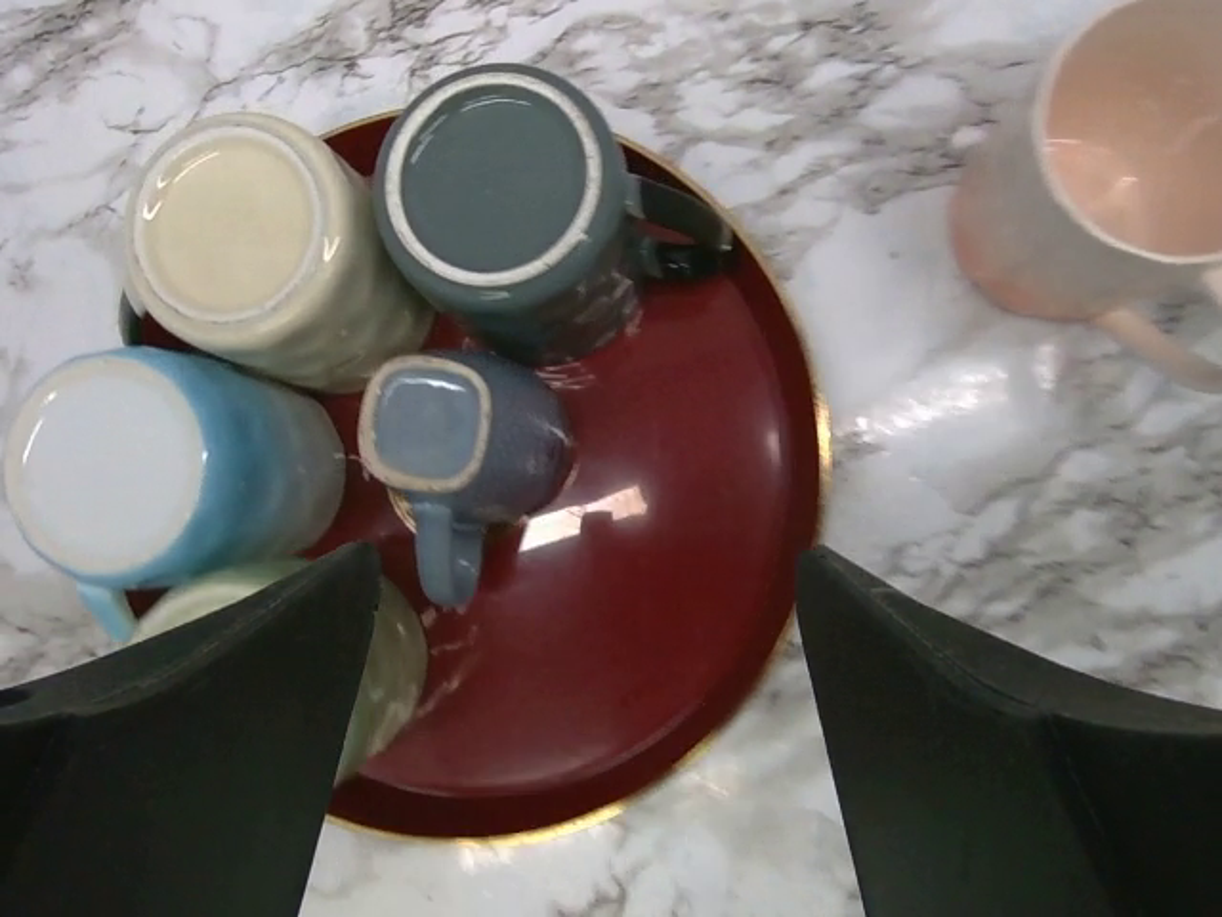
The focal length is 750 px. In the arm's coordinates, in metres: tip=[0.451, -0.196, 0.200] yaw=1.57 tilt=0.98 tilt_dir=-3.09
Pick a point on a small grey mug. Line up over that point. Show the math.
Small grey mug: pixel (464, 430)
Where the gripper would land: (632, 553)
Offset right in the picture ≈ -0.047 m
Offset up in the picture ≈ 0.039 m
Picture right, in the arm's axes = (cos(yaw), sin(yaw)) = (cos(1.57), sin(1.57)) = (0.001, 1.000)
Picture up, in the arm's axes = (-sin(yaw), cos(yaw)) = (-1.000, 0.001)
Move = offset right × picture right + offset up × picture up = -0.047 × (0.001, 1.000) + 0.039 × (-1.000, 0.001) = (-0.039, -0.047) m
Target = tip + move = (0.451, -0.196) + (-0.039, -0.047) = (0.412, -0.243) m
Distance to move = √((-0.039)² + (-0.047)²) = 0.061 m
Lined up already (within 0.02 m)? 0.061 ≥ 0.02, so no
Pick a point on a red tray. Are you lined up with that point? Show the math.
Red tray: pixel (625, 619)
Where the gripper would land: (632, 553)
Offset right in the picture ≈ -0.003 m
Offset up in the picture ≈ -0.028 m
Picture right, in the arm's axes = (cos(yaw), sin(yaw)) = (cos(1.57), sin(1.57)) = (0.001, 1.000)
Picture up, in the arm's axes = (-sin(yaw), cos(yaw)) = (-1.000, 0.001)
Move = offset right × picture right + offset up × picture up = -0.003 × (0.001, 1.000) + (-0.028) × (-1.000, 0.001) = (0.028, -0.003) m
Target = tip + move = (0.451, -0.196) + (0.028, -0.003) = (0.479, -0.199) m
Distance to move = √(0.028² + (-0.003)²) = 0.028 m
Lined up (within 0.02 m)? 0.028 ≥ 0.02, so no
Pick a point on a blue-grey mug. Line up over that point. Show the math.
Blue-grey mug: pixel (510, 211)
Where the gripper would land: (632, 553)
Offset right in the picture ≈ -0.033 m
Offset up in the picture ≈ 0.110 m
Picture right, in the arm's axes = (cos(yaw), sin(yaw)) = (cos(1.57), sin(1.57)) = (0.001, 1.000)
Picture up, in the arm's axes = (-sin(yaw), cos(yaw)) = (-1.000, 0.001)
Move = offset right × picture right + offset up × picture up = -0.033 × (0.001, 1.000) + 0.110 × (-1.000, 0.001) = (-0.110, -0.033) m
Target = tip + move = (0.451, -0.196) + (-0.110, -0.033) = (0.341, -0.229) m
Distance to move = √((-0.110)² + (-0.033)²) = 0.115 m
Lined up already (within 0.02 m)? 0.115 ≥ 0.02, so no
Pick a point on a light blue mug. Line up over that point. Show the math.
Light blue mug: pixel (159, 467)
Where the gripper would land: (632, 553)
Offset right in the picture ≈ -0.149 m
Offset up in the picture ≈ 0.029 m
Picture right, in the arm's axes = (cos(yaw), sin(yaw)) = (cos(1.57), sin(1.57)) = (0.001, 1.000)
Picture up, in the arm's axes = (-sin(yaw), cos(yaw)) = (-1.000, 0.001)
Move = offset right × picture right + offset up × picture up = -0.149 × (0.001, 1.000) + 0.029 × (-1.000, 0.001) = (-0.029, -0.149) m
Target = tip + move = (0.451, -0.196) + (-0.029, -0.149) = (0.422, -0.345) m
Distance to move = √((-0.029)² + (-0.149)²) = 0.152 m
Lined up already (within 0.02 m)? 0.152 ≥ 0.02, so no
